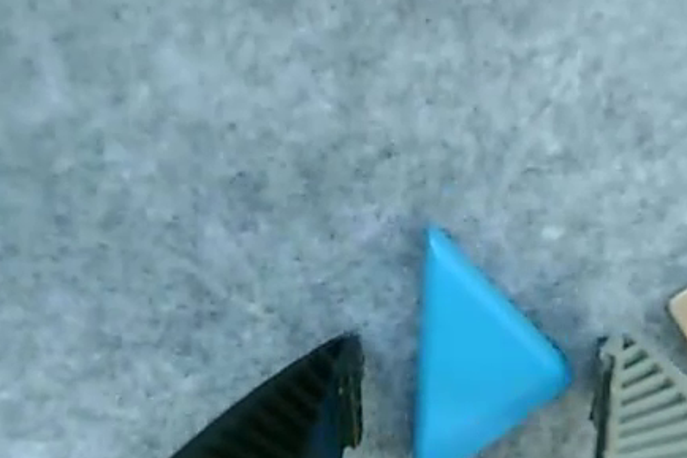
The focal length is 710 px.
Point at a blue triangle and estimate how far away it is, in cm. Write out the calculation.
Position in the image: (477, 358)
Edges: (418, 359), (570, 369)
Span in the image = sqrt((570 - 418)^2 + (369 - 359)^2) = 152 px
True span: about 2.5 cm
Depth = focal length * true span / span in the image = 710 * 2.5 / 152 = 11.7 cm
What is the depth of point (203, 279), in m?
0.115
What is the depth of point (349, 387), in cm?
11.5
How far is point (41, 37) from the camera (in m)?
0.099
